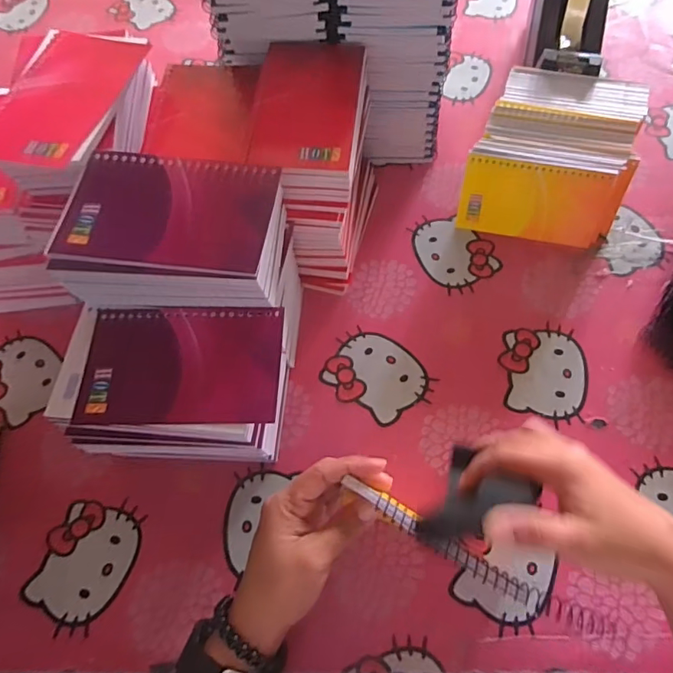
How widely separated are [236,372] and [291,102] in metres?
0.215

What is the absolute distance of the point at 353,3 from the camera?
0.369m

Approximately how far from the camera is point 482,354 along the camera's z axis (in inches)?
17.25

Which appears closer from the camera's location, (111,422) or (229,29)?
(111,422)

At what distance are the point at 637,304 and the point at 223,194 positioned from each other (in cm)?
37.4

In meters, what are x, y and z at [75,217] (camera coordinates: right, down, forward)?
(-0.165, -0.077, 0.327)

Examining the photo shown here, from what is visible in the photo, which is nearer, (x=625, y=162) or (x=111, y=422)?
(x=111, y=422)

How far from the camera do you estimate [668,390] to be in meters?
0.407

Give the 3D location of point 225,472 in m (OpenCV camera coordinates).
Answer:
(-0.089, 0.109, 0.425)

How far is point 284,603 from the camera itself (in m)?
0.323

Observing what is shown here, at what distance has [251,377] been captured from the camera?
33.4cm

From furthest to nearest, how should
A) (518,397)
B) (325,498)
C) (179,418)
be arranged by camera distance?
1. (518,397)
2. (325,498)
3. (179,418)

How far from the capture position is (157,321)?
35.4 centimetres

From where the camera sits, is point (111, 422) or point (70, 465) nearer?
point (111, 422)

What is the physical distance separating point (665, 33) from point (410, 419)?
1.903 feet

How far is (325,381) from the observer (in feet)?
1.465

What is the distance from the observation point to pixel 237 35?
0.400 metres

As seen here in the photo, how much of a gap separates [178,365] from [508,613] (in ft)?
0.964

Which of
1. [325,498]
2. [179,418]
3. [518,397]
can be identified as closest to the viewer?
[179,418]

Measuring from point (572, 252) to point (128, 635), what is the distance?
0.486 m

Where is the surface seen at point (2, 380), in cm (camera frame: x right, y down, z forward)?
(-29.7, 3.7, 48.1)

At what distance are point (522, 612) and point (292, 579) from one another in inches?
6.89

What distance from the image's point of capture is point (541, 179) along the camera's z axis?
0.430 m
